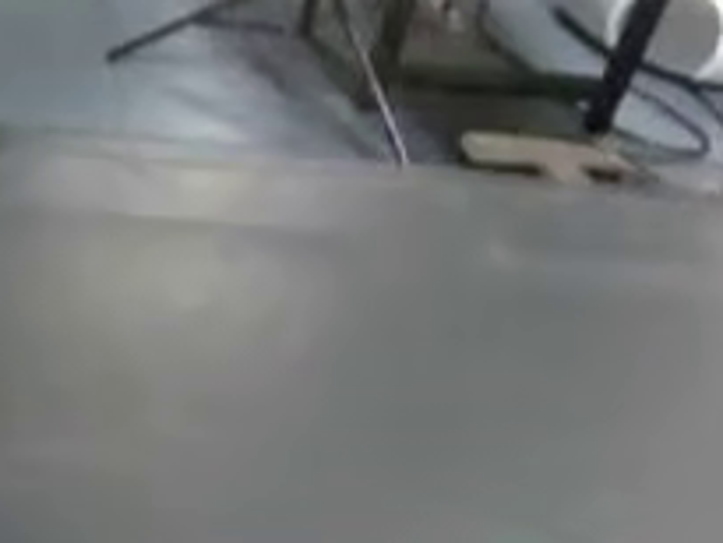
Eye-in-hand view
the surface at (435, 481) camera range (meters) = 0.30
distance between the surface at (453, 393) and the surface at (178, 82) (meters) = 1.99
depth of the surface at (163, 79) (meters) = 2.24
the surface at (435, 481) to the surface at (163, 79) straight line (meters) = 2.03
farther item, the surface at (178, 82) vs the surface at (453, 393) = surface at (178, 82)
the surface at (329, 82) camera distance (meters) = 2.39
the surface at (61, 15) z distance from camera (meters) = 2.36
